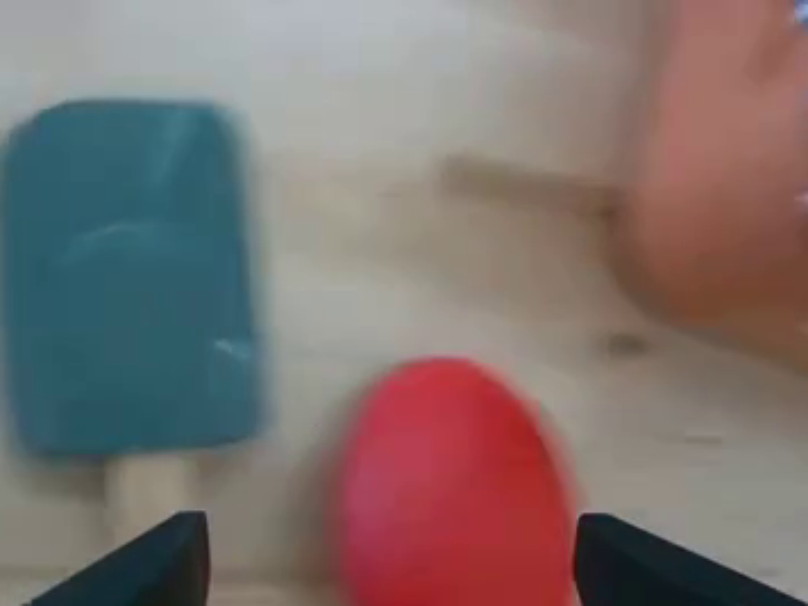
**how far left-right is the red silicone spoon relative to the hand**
Right by 2.0 cm.

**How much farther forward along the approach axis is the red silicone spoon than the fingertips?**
6.1 cm.

